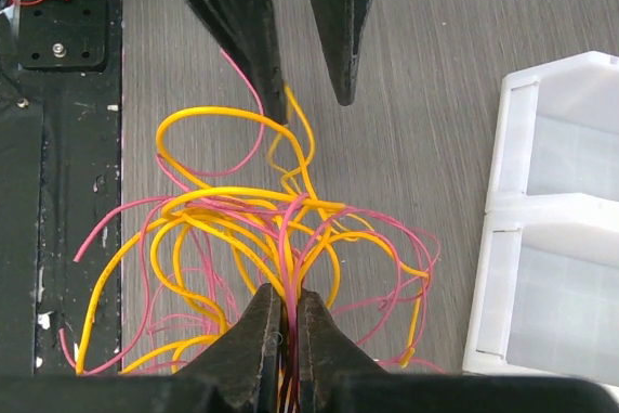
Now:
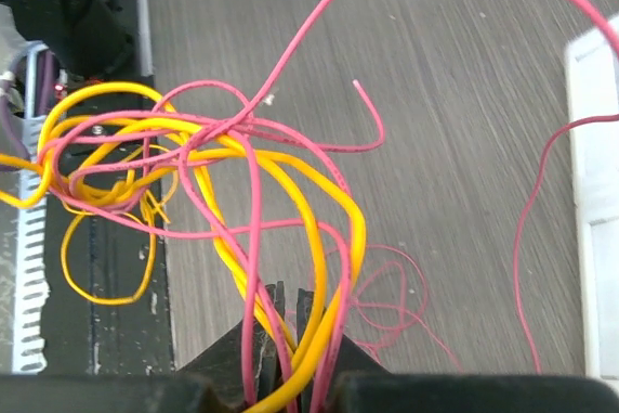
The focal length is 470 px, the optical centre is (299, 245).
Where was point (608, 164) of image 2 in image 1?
[516, 185]
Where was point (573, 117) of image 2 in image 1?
[497, 137]
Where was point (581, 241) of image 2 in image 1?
[483, 242]
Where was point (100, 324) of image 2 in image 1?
[46, 249]
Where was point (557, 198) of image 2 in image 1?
[471, 202]
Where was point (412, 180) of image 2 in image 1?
[359, 163]
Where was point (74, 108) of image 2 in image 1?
[30, 17]
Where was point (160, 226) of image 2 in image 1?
[117, 161]
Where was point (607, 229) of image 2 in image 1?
[504, 237]
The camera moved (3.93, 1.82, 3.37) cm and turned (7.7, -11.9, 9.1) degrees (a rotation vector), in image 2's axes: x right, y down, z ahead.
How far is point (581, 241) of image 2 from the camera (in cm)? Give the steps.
Same point in image 1: (483, 242)
Lens distortion: small
Corrected for the turn = (483, 242) rotated by (-7.7, 11.9, -9.1) degrees = (610, 268)
Shift in x = 610 - 581 = 29 px
Pixels from centre = 610 - 299 = 311 px
Depth = (focal length × move right - pixels from centre × move ahead) / shift = (470 × 3.93 - 311 × 3.37) / 29 = (1847.1 - 1048.07) / 29 = 799.03 / 29 = 27.6 cm
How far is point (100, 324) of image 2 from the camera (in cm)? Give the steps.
Same point in image 1: (46, 249)
Lens distortion: small
Corrected for the turn = (46, 249) rotated by (-7.7, 11.9, -9.1) degrees = (166, 340)
Shift in x = 166 - 100 = 66 px
Pixels from centre = 166 - 299 = -133 px
Depth = (focal length × move right - pixels from centre × move ahead) / shift = (470 × 3.93 - (-133) × 3.37) / 66 = (1847.1 - (-448.21)) / 66 = 2295.31 / 66 = 34.8 cm
